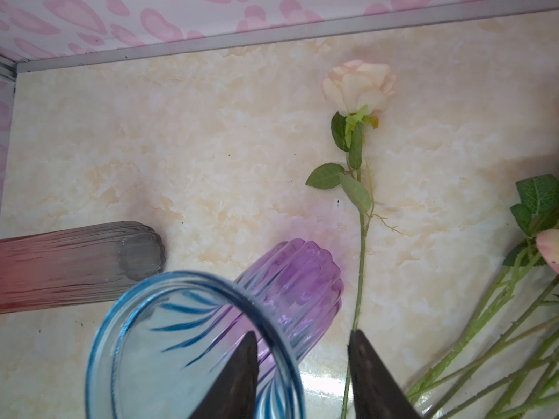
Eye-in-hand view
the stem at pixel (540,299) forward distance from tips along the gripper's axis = 11.0 cm
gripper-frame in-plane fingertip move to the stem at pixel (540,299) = 24.4 cm right and 9.5 cm down
